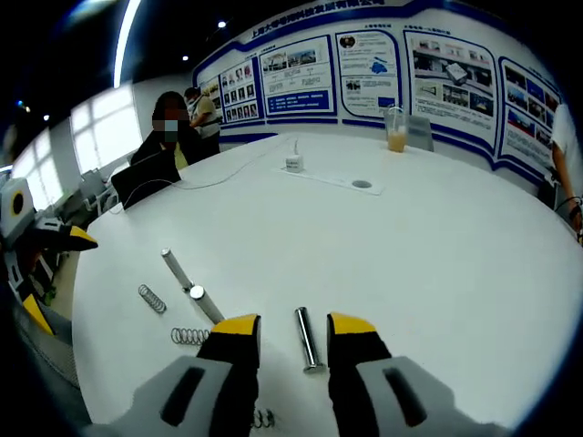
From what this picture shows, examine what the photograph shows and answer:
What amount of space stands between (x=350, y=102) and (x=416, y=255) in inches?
84.27

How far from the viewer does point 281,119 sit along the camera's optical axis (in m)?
2.484

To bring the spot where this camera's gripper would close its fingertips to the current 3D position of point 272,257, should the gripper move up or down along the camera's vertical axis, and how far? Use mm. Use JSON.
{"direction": "up", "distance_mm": 23}

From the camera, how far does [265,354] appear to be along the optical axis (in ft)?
0.423

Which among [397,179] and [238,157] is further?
[238,157]

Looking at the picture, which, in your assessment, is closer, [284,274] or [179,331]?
[179,331]

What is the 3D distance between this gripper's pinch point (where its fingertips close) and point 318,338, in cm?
3.8

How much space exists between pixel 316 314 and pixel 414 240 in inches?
6.60

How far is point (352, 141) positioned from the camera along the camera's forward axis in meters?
0.769

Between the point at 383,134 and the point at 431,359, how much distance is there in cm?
213.8

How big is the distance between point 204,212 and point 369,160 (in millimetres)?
468

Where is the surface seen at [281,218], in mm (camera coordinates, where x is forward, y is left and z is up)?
(295, 21, 11)

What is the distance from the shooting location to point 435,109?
3.932ft

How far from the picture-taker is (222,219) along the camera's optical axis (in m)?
0.307

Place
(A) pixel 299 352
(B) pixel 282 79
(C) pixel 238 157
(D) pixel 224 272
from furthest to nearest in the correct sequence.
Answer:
(B) pixel 282 79
(C) pixel 238 157
(D) pixel 224 272
(A) pixel 299 352

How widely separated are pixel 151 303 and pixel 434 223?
1.354 ft

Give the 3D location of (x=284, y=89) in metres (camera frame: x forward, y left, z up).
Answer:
(2.132, 0.139, 1.844)

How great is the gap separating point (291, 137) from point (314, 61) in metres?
1.654

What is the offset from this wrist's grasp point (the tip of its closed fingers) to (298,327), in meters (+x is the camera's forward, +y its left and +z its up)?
(0.024, 0.001, -0.027)

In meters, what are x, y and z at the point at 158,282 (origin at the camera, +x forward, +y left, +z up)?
(0.195, 0.177, -0.075)

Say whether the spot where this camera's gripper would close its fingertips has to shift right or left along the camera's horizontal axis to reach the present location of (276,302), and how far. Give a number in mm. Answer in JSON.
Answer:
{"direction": "left", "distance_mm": 22}

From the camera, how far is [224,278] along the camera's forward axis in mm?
202

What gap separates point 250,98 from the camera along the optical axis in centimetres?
256.1

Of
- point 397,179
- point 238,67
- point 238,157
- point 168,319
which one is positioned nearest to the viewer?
point 168,319

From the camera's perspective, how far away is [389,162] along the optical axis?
0.504 meters

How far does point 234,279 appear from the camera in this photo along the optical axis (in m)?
0.200

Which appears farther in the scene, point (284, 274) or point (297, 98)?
point (297, 98)
